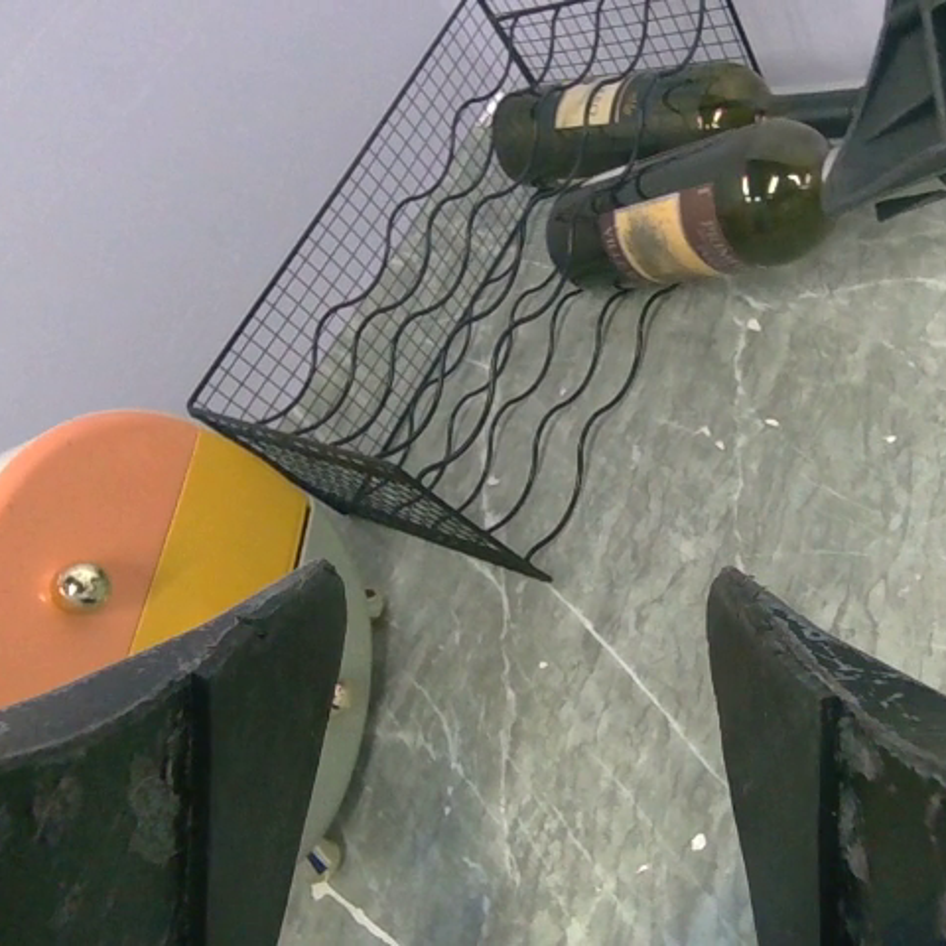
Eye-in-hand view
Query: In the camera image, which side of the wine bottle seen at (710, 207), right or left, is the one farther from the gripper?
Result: Right
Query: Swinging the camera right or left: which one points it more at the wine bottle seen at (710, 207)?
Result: Right
